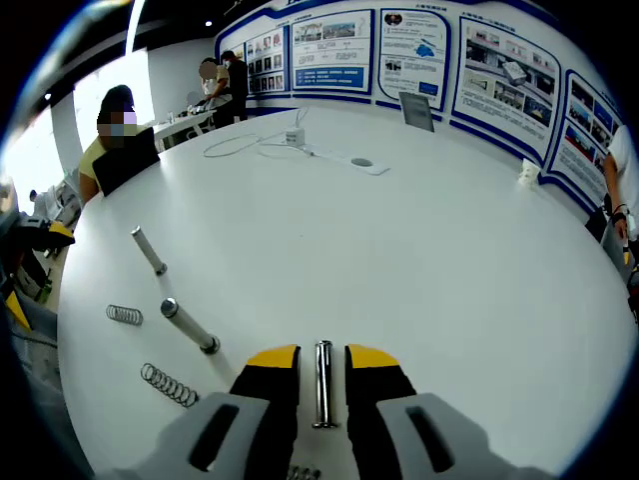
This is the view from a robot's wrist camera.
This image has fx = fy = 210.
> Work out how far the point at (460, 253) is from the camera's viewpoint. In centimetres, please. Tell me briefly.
The distance from the camera to the point at (460, 253) is 19.8 centimetres.
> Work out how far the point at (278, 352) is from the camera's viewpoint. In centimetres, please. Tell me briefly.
The distance from the camera to the point at (278, 352) is 9.6 centimetres.
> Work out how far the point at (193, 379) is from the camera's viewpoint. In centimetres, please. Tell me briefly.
The distance from the camera to the point at (193, 379) is 10.6 centimetres.
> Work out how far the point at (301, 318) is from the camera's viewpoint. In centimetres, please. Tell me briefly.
The distance from the camera to the point at (301, 318) is 14.9 centimetres.
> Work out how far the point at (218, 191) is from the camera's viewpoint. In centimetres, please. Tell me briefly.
The distance from the camera to the point at (218, 191) is 28.9 centimetres.
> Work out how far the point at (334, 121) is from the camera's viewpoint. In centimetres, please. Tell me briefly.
The distance from the camera to the point at (334, 121) is 66.3 centimetres.
